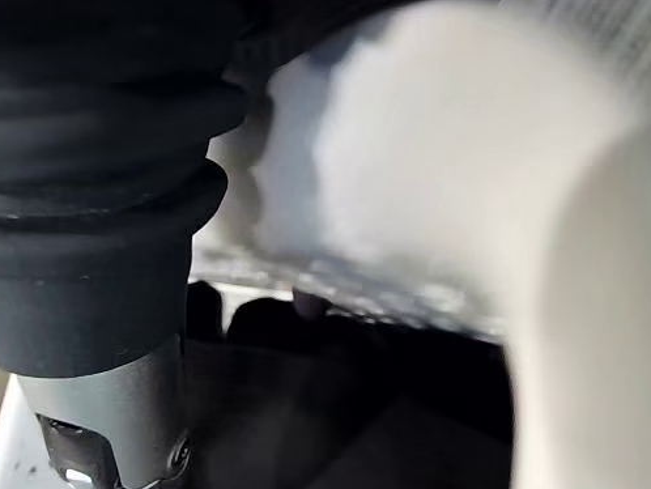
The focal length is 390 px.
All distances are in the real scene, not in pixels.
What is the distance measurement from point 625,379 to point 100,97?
86 mm

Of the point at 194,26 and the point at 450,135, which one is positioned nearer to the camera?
the point at 194,26

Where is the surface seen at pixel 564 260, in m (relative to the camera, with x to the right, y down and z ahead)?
(0.044, 0.003, 0.072)

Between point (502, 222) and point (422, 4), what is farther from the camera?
point (502, 222)

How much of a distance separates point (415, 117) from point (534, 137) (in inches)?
0.84

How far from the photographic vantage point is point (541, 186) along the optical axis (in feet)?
0.238

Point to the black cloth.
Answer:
[354,439]

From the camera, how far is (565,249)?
2.82 inches

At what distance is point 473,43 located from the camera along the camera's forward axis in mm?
61

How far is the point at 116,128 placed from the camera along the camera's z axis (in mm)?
40

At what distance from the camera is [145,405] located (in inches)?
2.69

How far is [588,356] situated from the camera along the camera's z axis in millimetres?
70

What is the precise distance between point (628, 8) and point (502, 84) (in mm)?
581

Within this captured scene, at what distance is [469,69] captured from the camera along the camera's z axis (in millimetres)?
64

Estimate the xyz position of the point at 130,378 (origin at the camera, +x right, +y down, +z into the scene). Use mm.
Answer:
(-31, 22, 64)

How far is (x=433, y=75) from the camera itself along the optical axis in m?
0.065
